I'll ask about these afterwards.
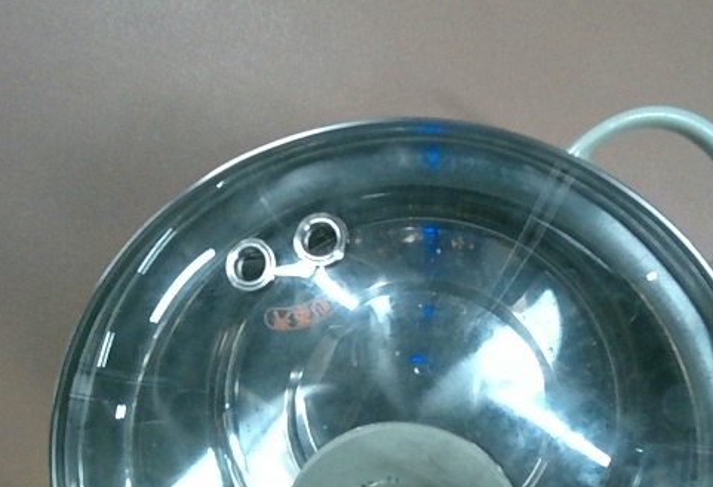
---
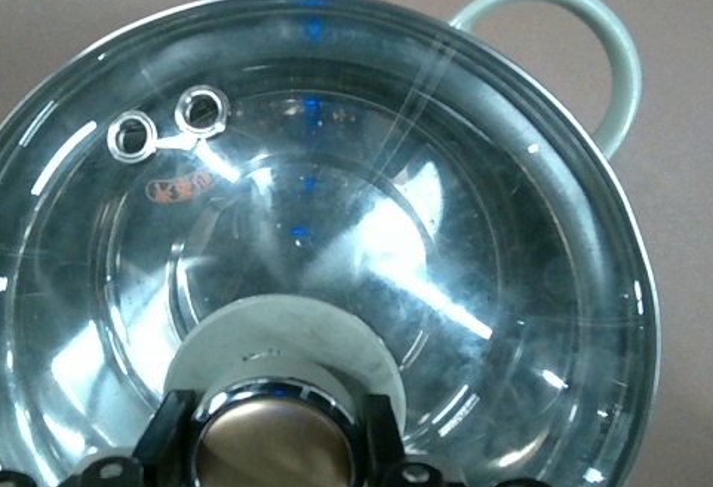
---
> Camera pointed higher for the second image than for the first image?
no
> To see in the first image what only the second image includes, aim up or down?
down
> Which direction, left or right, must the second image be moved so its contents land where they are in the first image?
right
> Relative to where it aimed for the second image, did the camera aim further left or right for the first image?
left
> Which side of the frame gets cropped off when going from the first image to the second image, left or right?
left
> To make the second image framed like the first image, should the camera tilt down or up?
up
